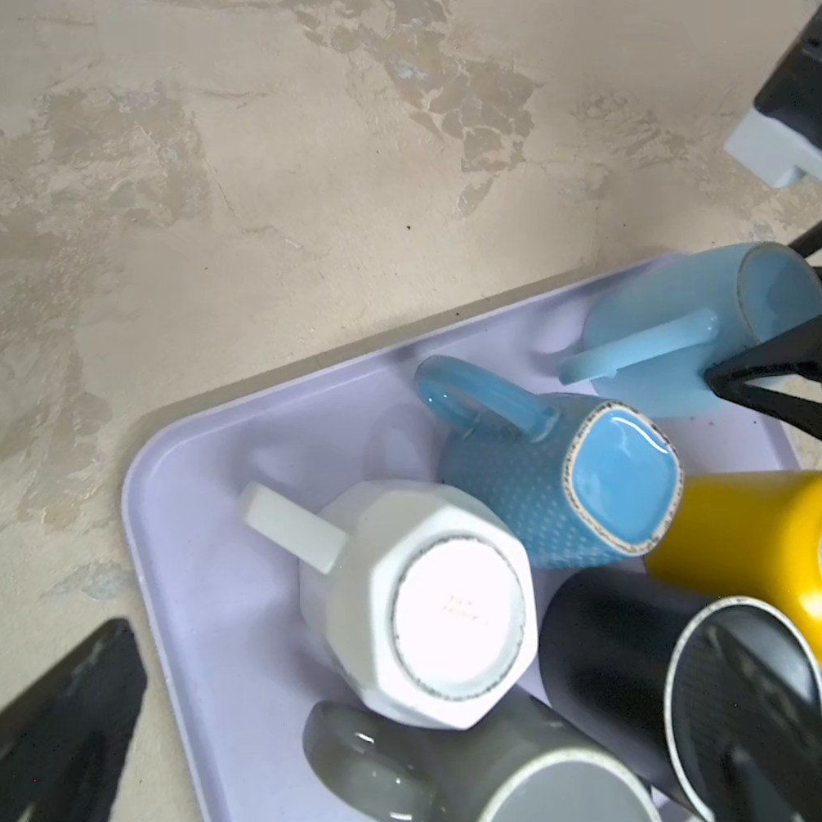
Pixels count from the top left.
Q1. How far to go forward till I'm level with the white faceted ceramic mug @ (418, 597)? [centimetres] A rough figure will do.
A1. 5 centimetres from the fingertips.

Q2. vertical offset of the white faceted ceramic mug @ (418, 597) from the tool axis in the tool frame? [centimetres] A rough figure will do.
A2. It's 5 centimetres down in the gripper's frame.

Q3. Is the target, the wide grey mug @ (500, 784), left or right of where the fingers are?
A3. Pretty sure it's right.

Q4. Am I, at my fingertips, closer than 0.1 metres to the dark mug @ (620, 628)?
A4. No

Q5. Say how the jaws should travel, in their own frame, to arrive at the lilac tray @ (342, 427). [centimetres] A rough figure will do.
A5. Using the gripper's own axes, the move from the fingertips to the lilac tray @ (342, 427) is 4 centimetres left, 8 centimetres down and 17 centimetres forward.

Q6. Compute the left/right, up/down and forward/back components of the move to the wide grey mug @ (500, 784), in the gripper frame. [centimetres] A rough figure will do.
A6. You'd move 2 centimetres right, 9 centimetres down and 3 centimetres forward.

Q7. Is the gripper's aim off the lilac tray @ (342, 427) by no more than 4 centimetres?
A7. No

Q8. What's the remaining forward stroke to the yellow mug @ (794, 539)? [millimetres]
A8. The yellow mug @ (794, 539) is 116 millimetres ahead.

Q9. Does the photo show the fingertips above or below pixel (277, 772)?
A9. The fingertips appear above pixel (277, 772) in the photo.

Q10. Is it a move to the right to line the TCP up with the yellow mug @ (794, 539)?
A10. Yes

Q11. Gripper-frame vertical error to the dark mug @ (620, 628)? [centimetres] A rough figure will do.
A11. The gripper's vertical error to the dark mug @ (620, 628), expressed in its own frame, is 13 centimetres down.

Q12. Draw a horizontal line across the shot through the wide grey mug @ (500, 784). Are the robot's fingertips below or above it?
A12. The robot's fingertips appear above the wide grey mug @ (500, 784) in the shot.

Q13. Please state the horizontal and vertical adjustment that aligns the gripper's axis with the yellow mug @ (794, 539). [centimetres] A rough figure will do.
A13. The in-plane displacement from the gripper axis to the yellow mug @ (794, 539) amounts to 16 centimetres right and 9 centimetres down.

